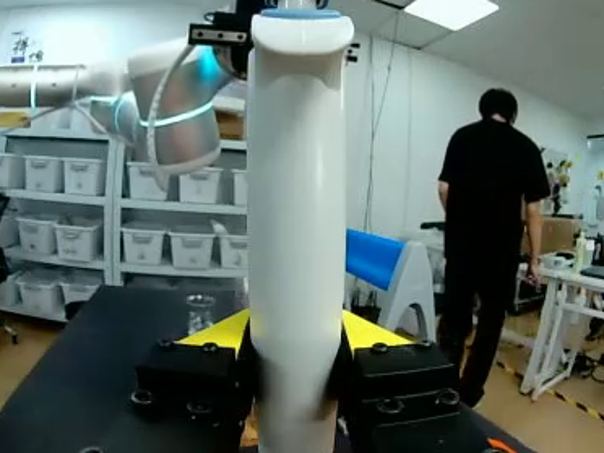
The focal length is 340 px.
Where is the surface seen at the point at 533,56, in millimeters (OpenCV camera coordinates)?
(2456, -1703, 2656)

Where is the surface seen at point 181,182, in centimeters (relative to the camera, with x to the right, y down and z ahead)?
(-76.2, -26.6, 205.3)

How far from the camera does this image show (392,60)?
2.985 meters

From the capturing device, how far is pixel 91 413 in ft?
1.198

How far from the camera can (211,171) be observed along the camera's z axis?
2.087m

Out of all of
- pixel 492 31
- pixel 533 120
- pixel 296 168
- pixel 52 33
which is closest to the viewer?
pixel 296 168

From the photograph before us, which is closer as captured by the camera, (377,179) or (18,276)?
(18,276)

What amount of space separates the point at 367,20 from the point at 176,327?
2898 mm

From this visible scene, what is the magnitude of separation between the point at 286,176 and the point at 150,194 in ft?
7.068

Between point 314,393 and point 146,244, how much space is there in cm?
215.9

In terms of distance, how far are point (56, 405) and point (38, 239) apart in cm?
198.0

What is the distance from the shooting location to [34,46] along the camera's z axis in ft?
6.466

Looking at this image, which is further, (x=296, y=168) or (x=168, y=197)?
(x=168, y=197)

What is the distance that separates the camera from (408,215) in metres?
3.168

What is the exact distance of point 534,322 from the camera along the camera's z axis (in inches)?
102.37

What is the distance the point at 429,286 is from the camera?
0.428 meters

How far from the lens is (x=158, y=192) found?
2.016 metres

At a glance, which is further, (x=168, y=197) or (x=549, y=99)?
(x=549, y=99)

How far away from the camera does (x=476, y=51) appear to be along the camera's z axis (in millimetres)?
2853

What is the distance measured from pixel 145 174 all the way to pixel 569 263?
2.537 metres

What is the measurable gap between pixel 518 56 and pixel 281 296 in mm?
3918

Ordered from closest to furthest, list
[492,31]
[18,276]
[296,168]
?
1. [296,168]
2. [18,276]
3. [492,31]

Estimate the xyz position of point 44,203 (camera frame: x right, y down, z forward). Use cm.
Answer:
(-198.4, -11.7, 210.1)
